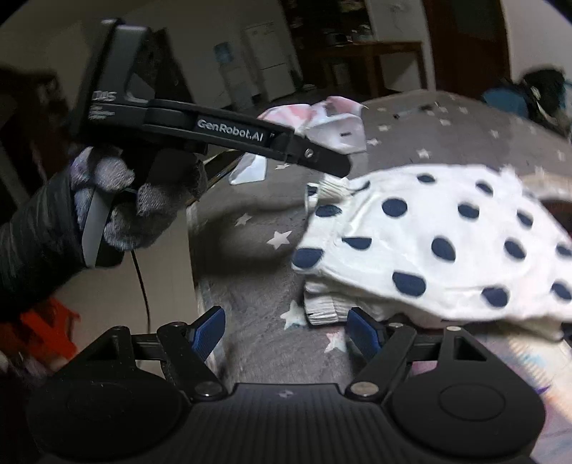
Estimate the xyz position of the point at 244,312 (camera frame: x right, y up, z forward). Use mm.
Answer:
(-33, -55, 214)

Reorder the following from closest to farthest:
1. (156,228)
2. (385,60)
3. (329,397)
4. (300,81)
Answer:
(329,397), (156,228), (385,60), (300,81)

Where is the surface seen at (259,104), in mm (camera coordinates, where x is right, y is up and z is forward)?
(-424, 2353, 3942)

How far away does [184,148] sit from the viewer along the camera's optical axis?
0.518 ft

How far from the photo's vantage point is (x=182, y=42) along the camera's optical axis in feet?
10.008

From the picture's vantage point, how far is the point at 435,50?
1.632 metres

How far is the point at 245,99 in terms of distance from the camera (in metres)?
3.953

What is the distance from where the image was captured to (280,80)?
372.7 centimetres

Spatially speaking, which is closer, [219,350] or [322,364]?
[322,364]

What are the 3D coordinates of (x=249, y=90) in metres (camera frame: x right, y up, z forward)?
(-0.585, 2.626, 3.872)

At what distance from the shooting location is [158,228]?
0.192m

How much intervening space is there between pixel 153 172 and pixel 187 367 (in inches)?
5.76

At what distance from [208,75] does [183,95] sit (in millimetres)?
535

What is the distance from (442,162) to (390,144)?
93 mm

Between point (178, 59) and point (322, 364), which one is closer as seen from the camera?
point (322, 364)

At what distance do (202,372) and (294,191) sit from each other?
0.936 feet

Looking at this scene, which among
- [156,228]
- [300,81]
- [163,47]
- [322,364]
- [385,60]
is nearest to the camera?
[322,364]

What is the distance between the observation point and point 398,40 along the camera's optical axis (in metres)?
1.905

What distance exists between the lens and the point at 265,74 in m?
3.575

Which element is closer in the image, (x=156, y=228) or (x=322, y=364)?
(x=322, y=364)

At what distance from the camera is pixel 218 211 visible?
341 millimetres

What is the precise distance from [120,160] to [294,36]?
4.867 metres

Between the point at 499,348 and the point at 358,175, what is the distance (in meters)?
0.255
